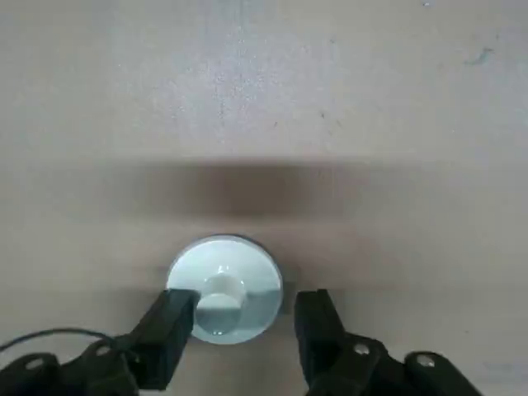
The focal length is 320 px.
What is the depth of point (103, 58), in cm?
15.0
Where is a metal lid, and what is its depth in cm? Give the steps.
Pixel: (223, 287)
Endpoints: (200, 240), (255, 336)
Span in the image = √((255 - 200)² + (336 - 240)²) = 111 px
True span ≈ 5.5 cm
Depth = focal length · true span / span in the image = 320 · 5.5 / 111 = 15.9 cm
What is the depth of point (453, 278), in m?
0.174
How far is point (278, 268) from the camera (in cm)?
17.1
